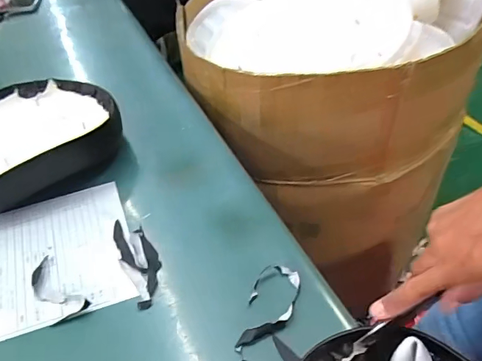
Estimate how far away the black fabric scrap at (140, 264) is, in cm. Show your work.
Opposite edges: (116, 220), (151, 305)
Real size: about 11.5 cm
Apparent size = sqrt((151 - 116)^2 + (305 - 220)^2) = 92 px
Focal length: about 420 px
Depth = focal length * real size / apparent size = 420 * 11.5 / 92 = 52.5 cm
